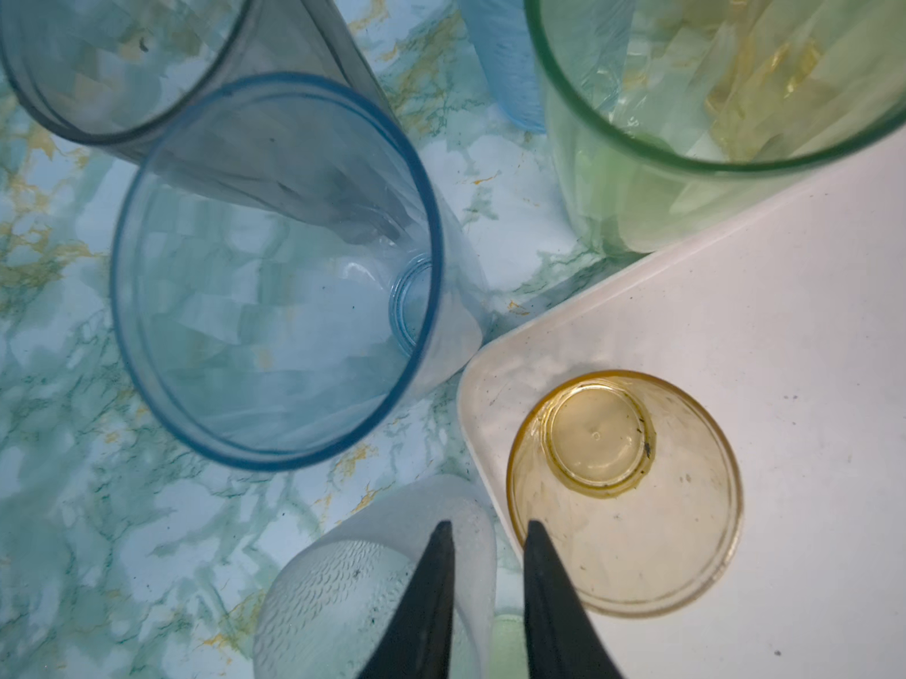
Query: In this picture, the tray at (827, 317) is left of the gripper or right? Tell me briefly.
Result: Right!
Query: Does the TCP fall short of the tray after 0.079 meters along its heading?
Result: yes
